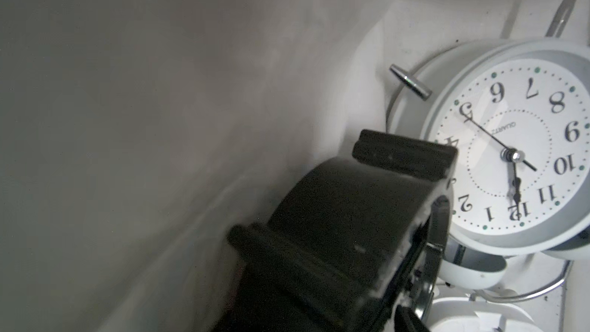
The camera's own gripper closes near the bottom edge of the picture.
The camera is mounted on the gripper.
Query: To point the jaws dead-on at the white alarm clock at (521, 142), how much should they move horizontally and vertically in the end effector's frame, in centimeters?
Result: 12.6 centimeters to the right / 3.3 centimeters up
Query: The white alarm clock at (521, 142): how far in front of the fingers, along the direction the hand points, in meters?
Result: around 0.092 meters
